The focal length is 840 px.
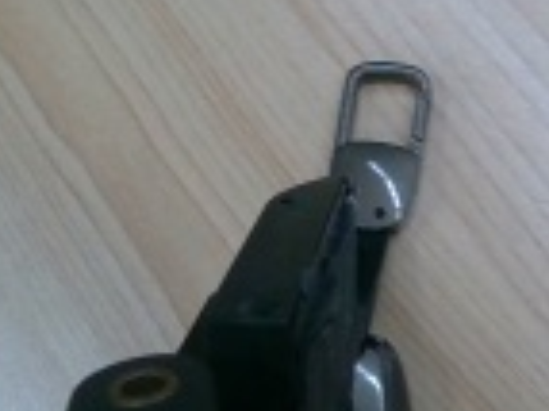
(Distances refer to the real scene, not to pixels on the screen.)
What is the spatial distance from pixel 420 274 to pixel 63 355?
0.09m

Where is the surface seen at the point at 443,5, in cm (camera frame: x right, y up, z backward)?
(4.3, 5.1, -20.7)

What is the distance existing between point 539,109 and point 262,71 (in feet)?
0.23

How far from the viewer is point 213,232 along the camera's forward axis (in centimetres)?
20.8

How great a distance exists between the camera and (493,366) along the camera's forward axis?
0.18m

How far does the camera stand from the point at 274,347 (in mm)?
74

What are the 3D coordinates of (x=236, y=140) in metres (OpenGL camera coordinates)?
(-0.008, 0.016, -0.212)

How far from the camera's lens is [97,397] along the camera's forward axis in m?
0.07

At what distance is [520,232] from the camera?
189 millimetres

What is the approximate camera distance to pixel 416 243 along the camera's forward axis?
19.4 cm

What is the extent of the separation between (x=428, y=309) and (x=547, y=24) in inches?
3.02

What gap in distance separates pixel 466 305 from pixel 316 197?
0.10 metres

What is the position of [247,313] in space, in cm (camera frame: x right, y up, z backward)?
(-0.2, -0.9, -7.6)

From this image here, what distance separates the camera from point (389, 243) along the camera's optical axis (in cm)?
19.6

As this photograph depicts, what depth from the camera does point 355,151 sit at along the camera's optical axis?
0.639 feet

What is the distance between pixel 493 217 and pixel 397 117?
1.35 inches

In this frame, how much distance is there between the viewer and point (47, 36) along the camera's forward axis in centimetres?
23.3

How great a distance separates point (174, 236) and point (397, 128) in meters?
0.06
